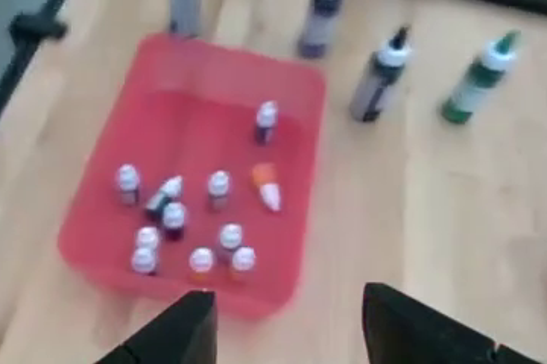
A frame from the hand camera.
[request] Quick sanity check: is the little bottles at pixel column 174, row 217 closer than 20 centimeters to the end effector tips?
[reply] nope
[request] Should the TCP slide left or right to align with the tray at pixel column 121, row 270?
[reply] left
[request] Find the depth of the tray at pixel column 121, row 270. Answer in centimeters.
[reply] 42.4 centimeters
